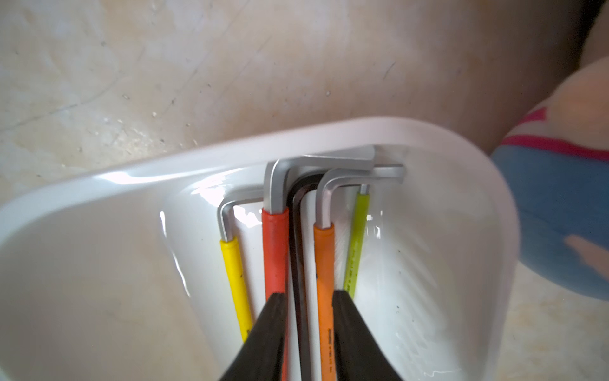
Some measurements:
[request] Need to know how much deeper pixel (506, 367) is than pixel (248, 324).
[reply] About 0.057 m.
[request] How far away from the viewer does pixel (301, 78) sit?
[reply] About 0.103 m.
[request] Who's closer to the camera, pixel (221, 301) or pixel (253, 86)?
[reply] Pixel (253, 86).
[request] Could you tell me how far apart pixel (301, 78) and pixel (248, 324) really are?
[reply] About 0.140 m.
[request] Can you tell how far pixel (368, 229) is from the camera?
[reply] About 0.129 m.
[request] Less than 0.063 m from the camera: is that where pixel (300, 365) is? True or false?
[reply] False.
